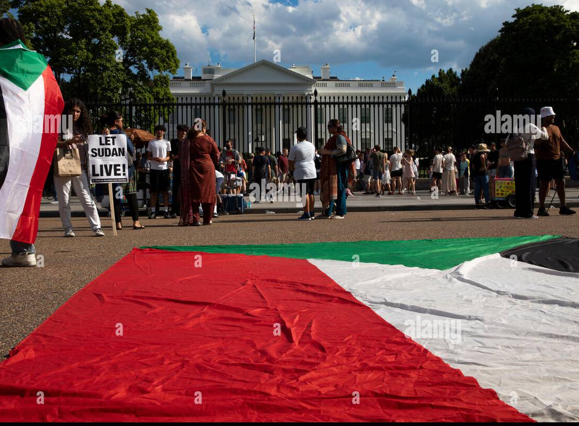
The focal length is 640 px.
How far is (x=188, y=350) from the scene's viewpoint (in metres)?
3.12

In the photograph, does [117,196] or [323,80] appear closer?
[117,196]

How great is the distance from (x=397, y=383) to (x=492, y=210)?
42.7 ft

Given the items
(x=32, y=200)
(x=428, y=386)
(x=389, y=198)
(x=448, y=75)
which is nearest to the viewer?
(x=428, y=386)

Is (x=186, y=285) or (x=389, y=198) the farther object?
(x=389, y=198)

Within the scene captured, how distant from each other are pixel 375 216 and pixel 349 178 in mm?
1459

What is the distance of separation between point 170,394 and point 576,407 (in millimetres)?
1511

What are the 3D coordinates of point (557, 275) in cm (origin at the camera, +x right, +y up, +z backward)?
(217, -50, -525)

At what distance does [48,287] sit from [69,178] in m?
3.67

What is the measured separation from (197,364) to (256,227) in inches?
307

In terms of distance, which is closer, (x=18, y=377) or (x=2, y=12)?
(x=18, y=377)

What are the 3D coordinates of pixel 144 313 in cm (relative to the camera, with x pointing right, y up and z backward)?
(-90, -62, -397)

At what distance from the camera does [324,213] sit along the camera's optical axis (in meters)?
12.8

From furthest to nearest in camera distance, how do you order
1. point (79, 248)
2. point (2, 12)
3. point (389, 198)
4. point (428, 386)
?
point (2, 12)
point (389, 198)
point (79, 248)
point (428, 386)

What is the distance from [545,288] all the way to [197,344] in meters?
2.70

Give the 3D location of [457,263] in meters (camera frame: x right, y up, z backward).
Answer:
(1.54, -0.47, -5.95)

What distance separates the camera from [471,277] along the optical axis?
5.14 m

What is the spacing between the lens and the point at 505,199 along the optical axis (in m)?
15.3

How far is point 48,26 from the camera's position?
36924 mm

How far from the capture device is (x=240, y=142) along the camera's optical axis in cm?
5879

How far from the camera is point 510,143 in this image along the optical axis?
36.8 feet

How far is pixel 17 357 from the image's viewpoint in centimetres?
297
